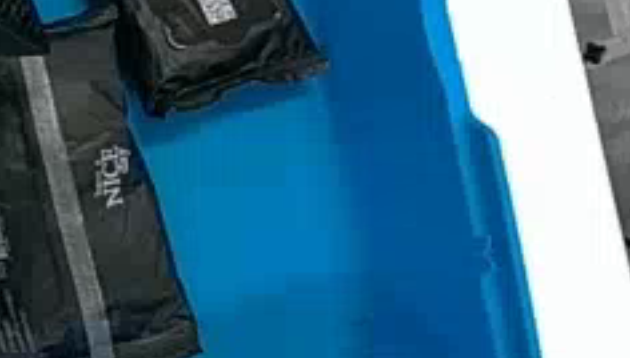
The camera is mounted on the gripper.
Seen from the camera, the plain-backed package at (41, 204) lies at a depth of 7 inches.
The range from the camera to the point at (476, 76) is 14 inches.
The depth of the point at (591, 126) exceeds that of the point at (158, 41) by 7 inches.
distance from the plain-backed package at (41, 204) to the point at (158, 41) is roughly 3 inches
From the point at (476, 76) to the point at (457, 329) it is 7 inches.
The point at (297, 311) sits 10 inches from the camera.
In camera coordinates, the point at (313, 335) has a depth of 10 inches.
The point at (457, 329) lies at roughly 9 inches from the camera.
